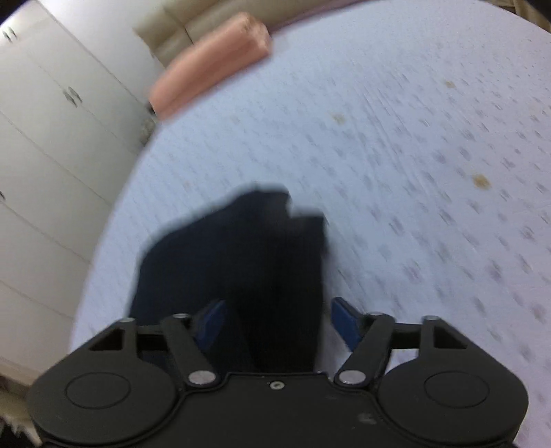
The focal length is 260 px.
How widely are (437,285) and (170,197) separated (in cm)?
56.0

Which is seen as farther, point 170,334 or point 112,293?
point 112,293

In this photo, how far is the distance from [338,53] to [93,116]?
162.7cm

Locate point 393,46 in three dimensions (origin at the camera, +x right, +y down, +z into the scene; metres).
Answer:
(0.291, -0.485, 0.456)

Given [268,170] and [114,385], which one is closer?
[114,385]

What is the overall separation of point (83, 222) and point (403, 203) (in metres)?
1.574

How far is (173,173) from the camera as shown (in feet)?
2.091

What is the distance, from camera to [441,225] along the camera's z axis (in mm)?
224

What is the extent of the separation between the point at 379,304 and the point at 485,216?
0.149 metres

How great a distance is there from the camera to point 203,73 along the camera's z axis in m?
0.886

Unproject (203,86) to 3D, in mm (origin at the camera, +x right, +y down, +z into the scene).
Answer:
(-318, -659, 922)

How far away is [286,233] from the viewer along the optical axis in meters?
0.223

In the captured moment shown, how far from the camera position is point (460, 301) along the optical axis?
0.181m

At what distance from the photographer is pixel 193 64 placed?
863 mm

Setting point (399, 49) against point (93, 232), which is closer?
point (399, 49)

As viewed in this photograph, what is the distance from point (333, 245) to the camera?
11.08 inches

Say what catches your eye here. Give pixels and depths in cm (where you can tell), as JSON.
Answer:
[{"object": "navy garment", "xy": [241, 255]}, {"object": "bed", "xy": [413, 138], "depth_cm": 29.7}, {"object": "rolled pink towel", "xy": [214, 62], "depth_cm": 84.4}]

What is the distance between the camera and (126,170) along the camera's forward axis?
1514mm
